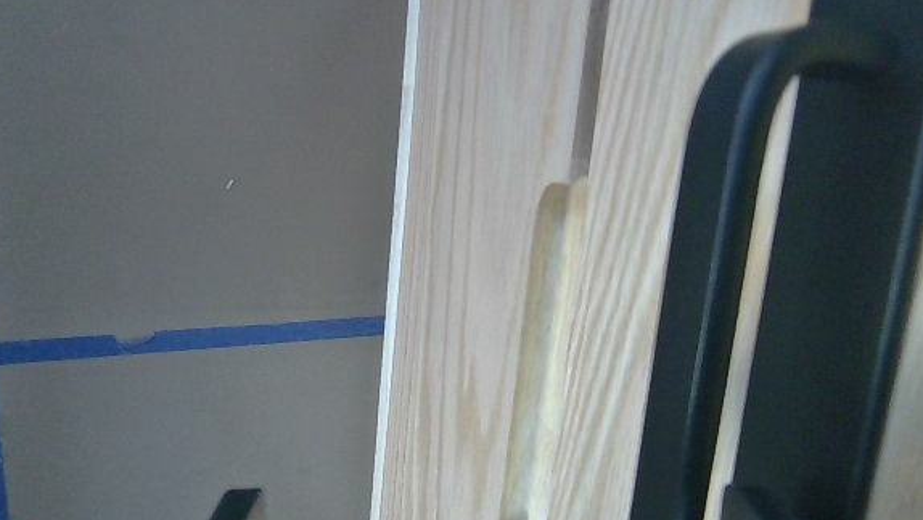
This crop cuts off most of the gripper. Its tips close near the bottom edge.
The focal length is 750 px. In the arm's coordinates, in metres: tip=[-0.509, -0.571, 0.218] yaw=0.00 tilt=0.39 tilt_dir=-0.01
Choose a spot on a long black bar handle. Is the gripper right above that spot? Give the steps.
Long black bar handle: pixel (740, 94)
Spot straight below the gripper: (297, 320)
Error right in the image ≈ 0.027 m
Error up in the image ≈ 0.081 m
Image right, in the arm's axes = (cos(yaw), sin(yaw)) = (cos(0.00), sin(0.00)) = (1.000, 0.000)
Image up, in the arm's axes = (-sin(yaw), cos(yaw)) = (0.000, 1.000)
Move = error right × image right + error up × image up = 0.027 × (1.000, 0.000) + 0.081 × (0.000, 1.000) = (0.027, 0.081) m
Goal = tip + move = (-0.509, -0.571) + (0.027, 0.081) = (-0.482, -0.490) m
Length of the move = √(0.027² + 0.081²) = 0.085 m
Lined up (within 0.02 m)? 0.085 ≥ 0.02, so no
